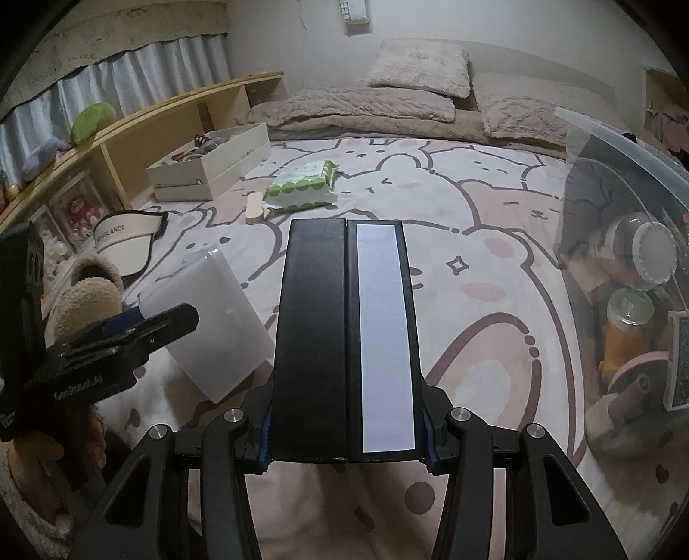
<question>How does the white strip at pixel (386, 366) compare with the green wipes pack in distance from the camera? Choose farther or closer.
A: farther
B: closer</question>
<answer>B: closer</answer>
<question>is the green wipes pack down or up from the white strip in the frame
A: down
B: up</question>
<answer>B: up</answer>
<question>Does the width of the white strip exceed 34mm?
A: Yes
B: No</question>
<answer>B: No</answer>
